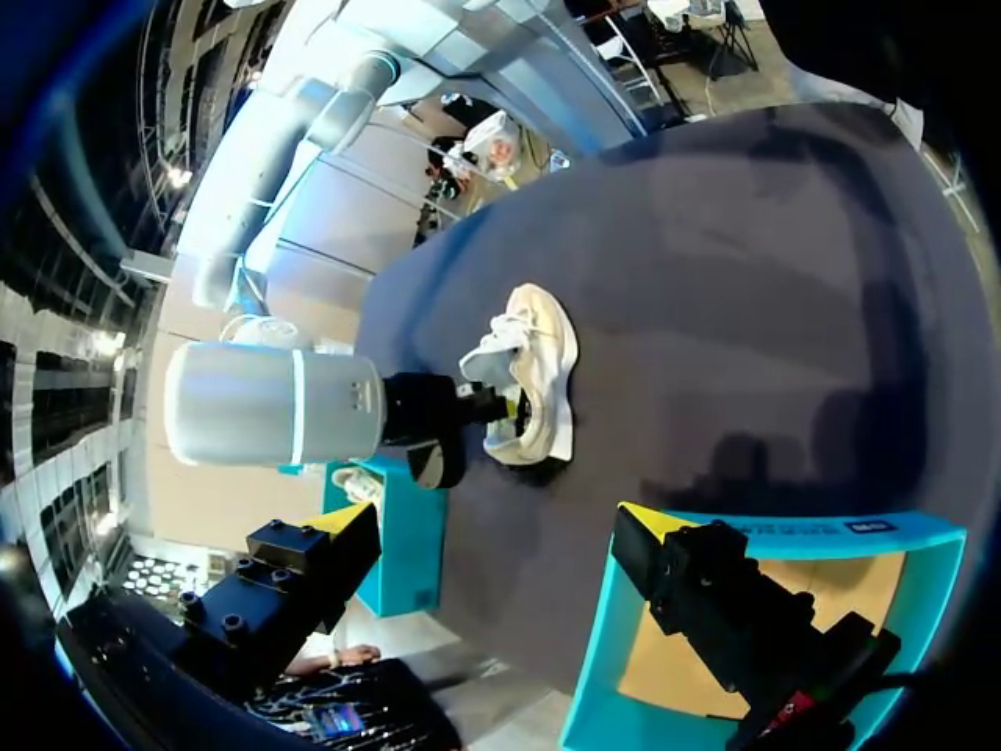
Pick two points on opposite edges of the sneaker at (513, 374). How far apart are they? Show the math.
Real size ≈ 14.8 cm
Edge pixels: (463, 374), (568, 374)
Apparent size = 568 - 463 = 105 px
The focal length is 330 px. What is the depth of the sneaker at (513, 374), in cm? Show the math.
Distance = focal length × real size / apparent size = 330 × 14.8 / 105 = 46.5 cm
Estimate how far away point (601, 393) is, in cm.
44.5
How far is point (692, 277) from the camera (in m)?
0.38
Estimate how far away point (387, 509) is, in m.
0.53
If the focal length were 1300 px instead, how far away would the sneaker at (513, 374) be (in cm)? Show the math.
Distance = focal length × real size / apparent size = 1300 × 14.8 / 105 = 183.2 cm
